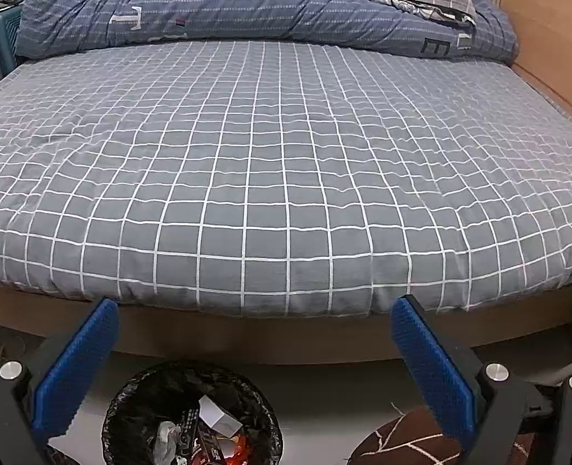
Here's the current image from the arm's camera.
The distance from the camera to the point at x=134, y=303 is 37.7 cm.
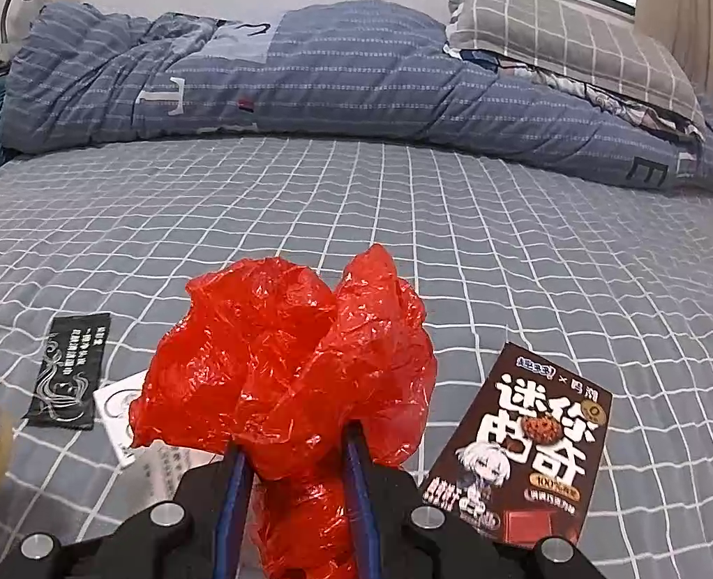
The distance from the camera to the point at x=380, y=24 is 80.8 cm.
